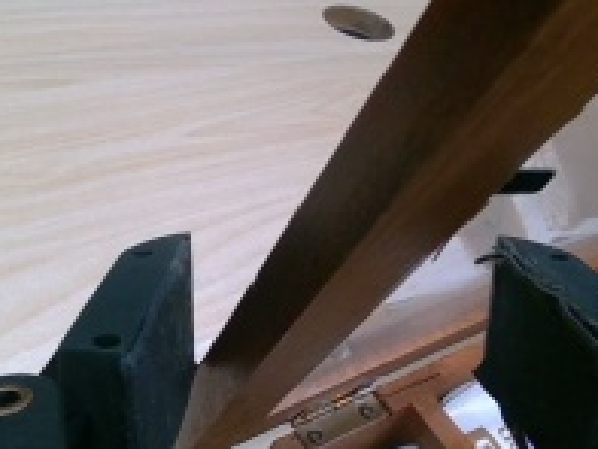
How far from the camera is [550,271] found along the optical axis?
0.280ft

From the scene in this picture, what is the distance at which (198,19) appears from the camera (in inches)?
15.76

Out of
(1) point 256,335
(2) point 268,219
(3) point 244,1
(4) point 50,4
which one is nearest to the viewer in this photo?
(1) point 256,335

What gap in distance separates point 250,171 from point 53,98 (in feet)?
0.325

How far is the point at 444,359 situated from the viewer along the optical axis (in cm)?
17.8

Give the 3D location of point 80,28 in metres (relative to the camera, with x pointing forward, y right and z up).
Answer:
(0.360, -0.119, 0.106)

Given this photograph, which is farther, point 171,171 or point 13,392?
point 171,171

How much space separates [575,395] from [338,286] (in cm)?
3.0

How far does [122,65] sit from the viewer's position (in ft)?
1.126

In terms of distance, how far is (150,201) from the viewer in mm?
272

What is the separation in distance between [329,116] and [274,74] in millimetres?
44

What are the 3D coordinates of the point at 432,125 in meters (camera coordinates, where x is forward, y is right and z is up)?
(0.056, 0.011, 0.008)

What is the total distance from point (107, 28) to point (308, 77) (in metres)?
0.114

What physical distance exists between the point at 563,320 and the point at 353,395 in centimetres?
9.1

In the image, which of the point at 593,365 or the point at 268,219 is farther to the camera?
the point at 268,219

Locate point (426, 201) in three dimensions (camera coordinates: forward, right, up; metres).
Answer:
(0.064, 0.012, 0.002)

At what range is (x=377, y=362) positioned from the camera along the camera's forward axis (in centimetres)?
16.1

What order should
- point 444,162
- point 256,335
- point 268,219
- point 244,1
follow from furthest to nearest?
point 244,1 > point 268,219 > point 256,335 > point 444,162

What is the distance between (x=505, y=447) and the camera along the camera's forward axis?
17.9cm

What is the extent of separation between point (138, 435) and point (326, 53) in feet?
1.180

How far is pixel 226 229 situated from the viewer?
0.888 feet

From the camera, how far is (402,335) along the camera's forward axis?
170mm

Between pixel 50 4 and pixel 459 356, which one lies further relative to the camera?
pixel 50 4
